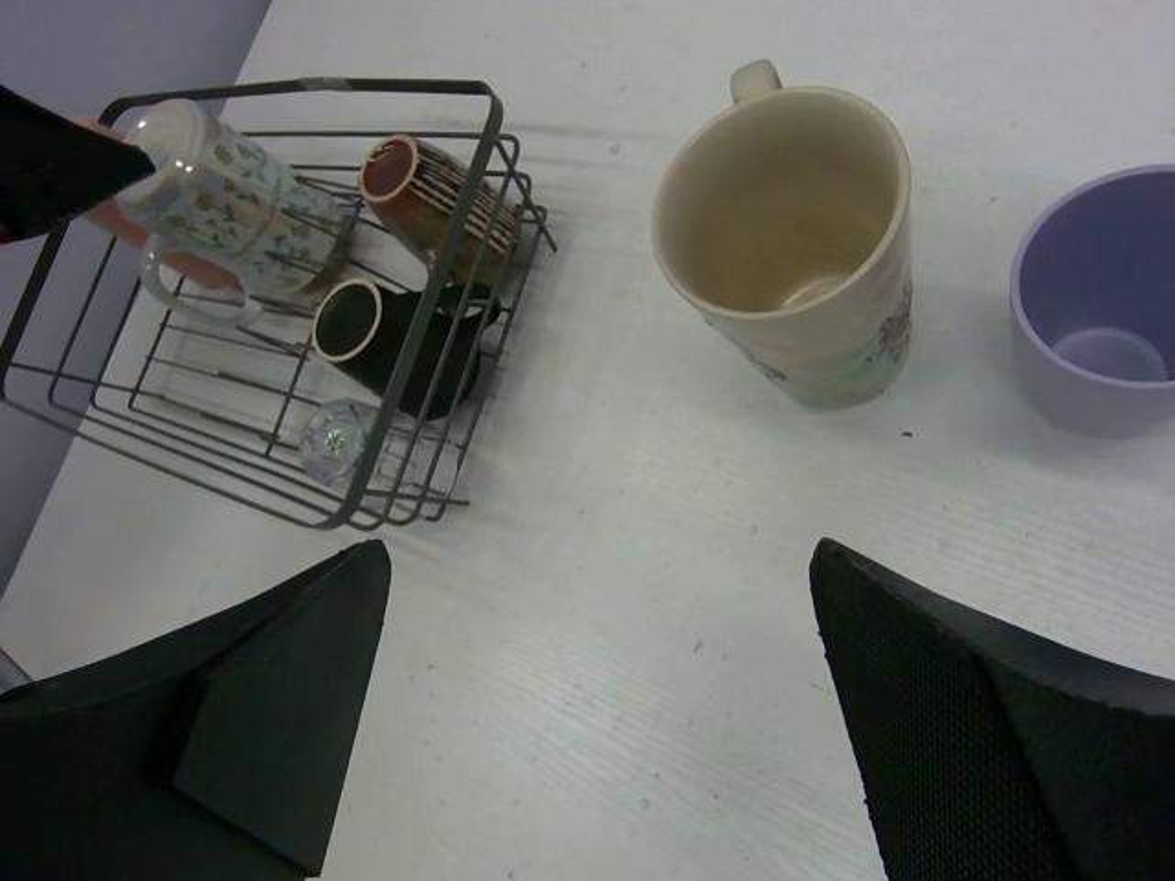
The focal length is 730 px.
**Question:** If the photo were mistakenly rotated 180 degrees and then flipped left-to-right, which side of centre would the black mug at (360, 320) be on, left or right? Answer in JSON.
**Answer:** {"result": "left"}

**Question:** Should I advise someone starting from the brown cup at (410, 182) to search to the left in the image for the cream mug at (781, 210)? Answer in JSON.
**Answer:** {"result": "no"}

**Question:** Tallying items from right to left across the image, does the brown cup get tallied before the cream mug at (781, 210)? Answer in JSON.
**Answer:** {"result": "no"}

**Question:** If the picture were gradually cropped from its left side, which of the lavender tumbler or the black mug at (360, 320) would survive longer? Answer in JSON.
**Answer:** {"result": "the lavender tumbler"}

